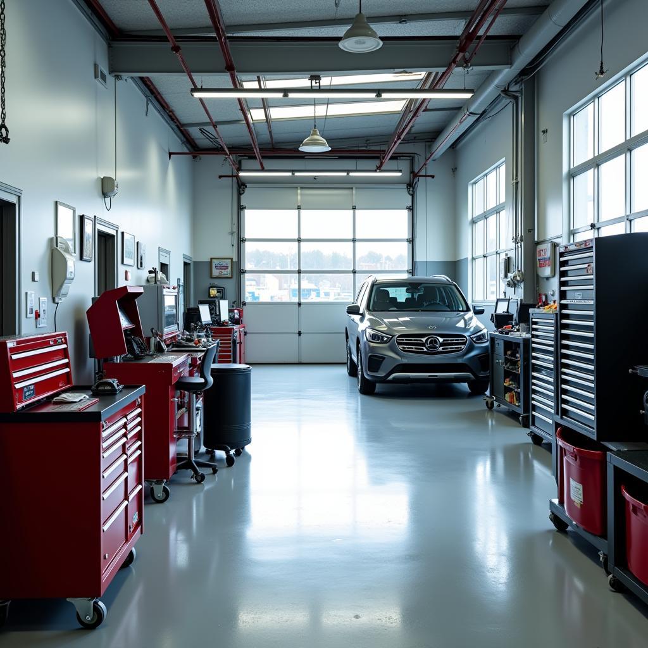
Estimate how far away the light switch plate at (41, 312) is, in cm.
507.0
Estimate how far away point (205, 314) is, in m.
9.082
